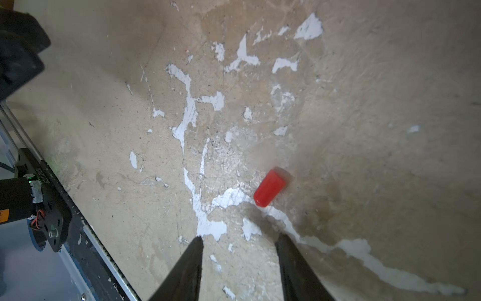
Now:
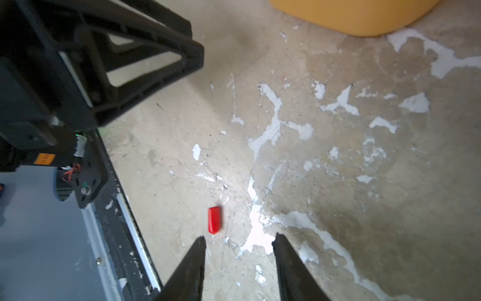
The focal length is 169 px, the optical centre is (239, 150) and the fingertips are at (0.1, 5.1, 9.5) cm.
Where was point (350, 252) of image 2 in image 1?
[285, 213]
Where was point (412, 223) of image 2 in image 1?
[333, 161]
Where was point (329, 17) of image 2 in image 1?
out of view
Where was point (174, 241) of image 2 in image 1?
[139, 256]
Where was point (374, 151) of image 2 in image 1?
[282, 97]
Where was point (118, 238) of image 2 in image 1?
[95, 269]
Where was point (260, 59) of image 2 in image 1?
[160, 39]
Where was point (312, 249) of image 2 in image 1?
[252, 222]
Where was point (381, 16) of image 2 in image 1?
out of view
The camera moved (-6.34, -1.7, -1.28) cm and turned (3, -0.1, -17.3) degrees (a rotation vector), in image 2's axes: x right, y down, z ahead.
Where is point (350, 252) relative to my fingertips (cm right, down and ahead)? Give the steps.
Match in image 1: (285, 213)
Lens distortion: small
With the camera's turn undone = (285, 213) rotated by (-3, 0.1, 17.3) degrees = (264, 234)
Parallax in x = 264 - 350 = -86 px
Pixels from centre = 264 - 239 = 25 px
Depth = (focal length * move right - pixels from centre * move ahead) / parallax = (169 * (-6.34) - 25 * (-1.28)) / (-86) = (-1071.46 - (-32)) / (-86) = -1039.46 / (-86) = 12.1 cm
Right of the camera ≈ 7.9 cm
Down from the camera ≈ 6.9 cm
From the fingertips = (right, down, depth) - fingertips = (7.9, 6.9, 12.1) - (0.1, 5.1, 9.5) = (7.8, 1.8, 2.6) cm
If I closed now, would that point be between the fingertips? no
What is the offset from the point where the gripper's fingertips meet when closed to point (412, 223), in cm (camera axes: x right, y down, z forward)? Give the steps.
Match in image 1: (333, 161)
Lens distortion: small
With the camera's turn undone = (333, 161) rotated by (-3, 0.1, 17.3) degrees = (325, 198)
Parallax in x = 325 - 412 = -87 px
Pixels from centre = 325 - 239 = 86 px
Depth = (focal length * move right - pixels from centre * move ahead) / parallax = (169 * (-6.34) - 86 * (-1.28)) / (-87) = (-1071.46 - (-110.08)) / (-87) = -961.38 / (-87) = 11.1 cm
Right of the camera ≈ 11.4 cm
Down from the camera ≈ 4.4 cm
From the fingertips = (right, down, depth) - fingertips = (11.4, 4.4, 11.1) - (0.1, 5.1, 9.5) = (11.3, -0.7, 1.6) cm
If I closed now, would that point be between the fingertips? no
